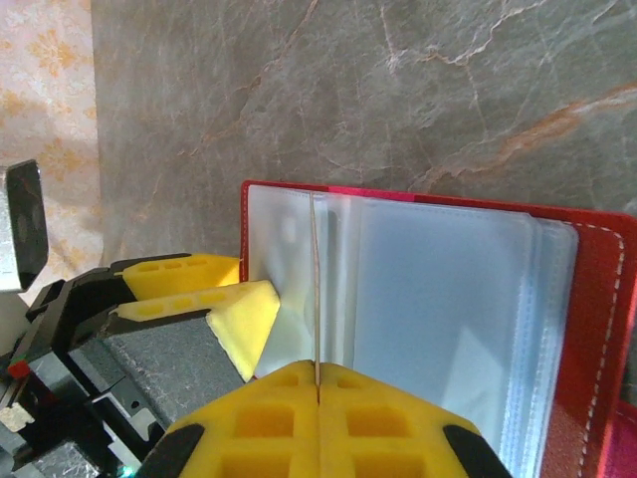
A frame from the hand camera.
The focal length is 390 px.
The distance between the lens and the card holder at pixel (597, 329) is 8.1cm.
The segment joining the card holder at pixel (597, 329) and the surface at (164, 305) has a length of 13.9cm.
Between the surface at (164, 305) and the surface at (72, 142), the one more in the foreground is the surface at (164, 305).
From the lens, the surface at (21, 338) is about 16.0cm away.
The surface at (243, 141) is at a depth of 20.7cm.
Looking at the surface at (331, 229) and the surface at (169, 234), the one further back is the surface at (169, 234).
